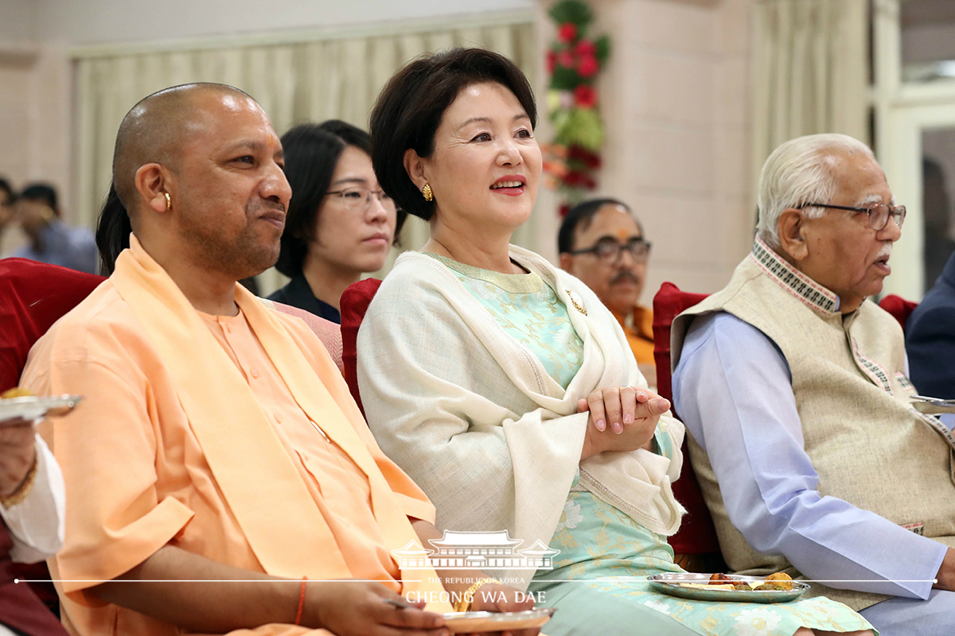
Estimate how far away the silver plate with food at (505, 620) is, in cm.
323.5
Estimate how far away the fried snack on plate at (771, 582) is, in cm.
346.2
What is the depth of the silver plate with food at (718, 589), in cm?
344.0
